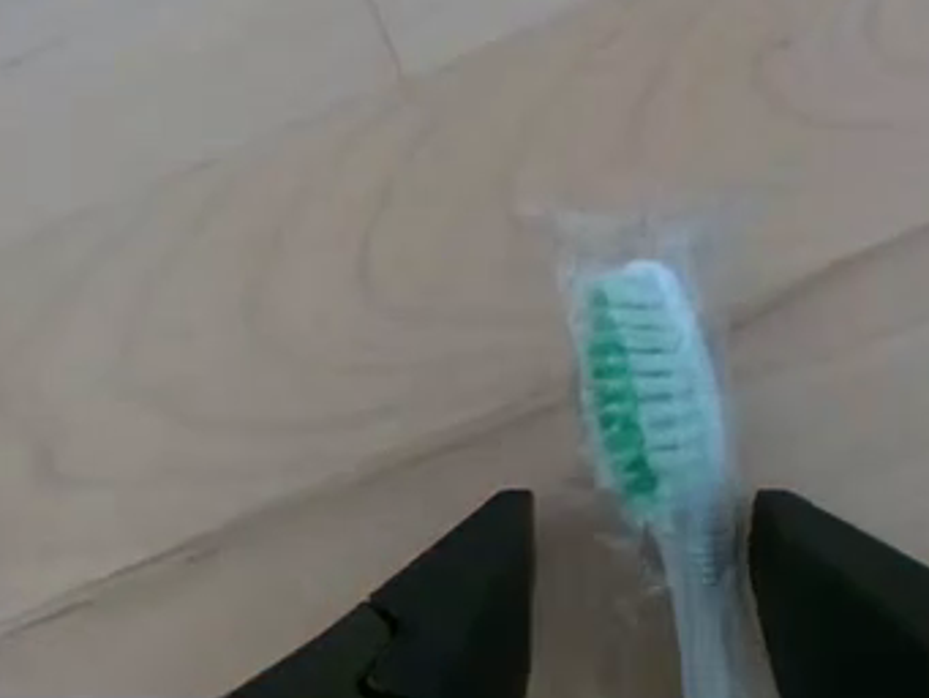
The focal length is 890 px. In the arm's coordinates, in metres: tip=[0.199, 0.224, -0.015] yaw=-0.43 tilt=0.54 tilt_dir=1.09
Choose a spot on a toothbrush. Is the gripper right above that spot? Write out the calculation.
Toothbrush: pixel (649, 385)
Spot straight below the gripper: (638, 520)
Gap right in the image ≈ -0.001 m
Gap up in the image ≈ 0.013 m
Image right, in the arm's axes = (cos(yaw), sin(yaw)) = (cos(-0.43), sin(-0.43)) = (0.909, -0.417)
Image up, in the arm's axes = (-sin(yaw), cos(yaw)) = (0.417, 0.909)
Move = gap right × image right + gap up × image up = -0.001 × (0.909, -0.417) + 0.013 × (0.417, 0.909) = (0.005, 0.012) m
New position = tip + move = (0.199, 0.224) + (0.005, 0.012) = (0.204, 0.236) m
Distance to move = √(0.005² + 0.012²) = 0.013 m
Lined up (within 0.02 m)? 0.013 < 0.02, so yes
